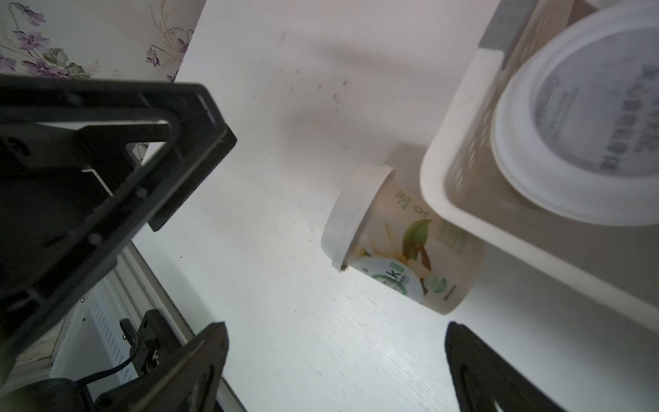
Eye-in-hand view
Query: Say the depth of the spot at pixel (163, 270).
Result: ~31.0 cm.
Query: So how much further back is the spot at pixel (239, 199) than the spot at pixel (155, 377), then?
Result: ~19.6 cm.
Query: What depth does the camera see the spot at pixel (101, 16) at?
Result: ~30.8 cm.
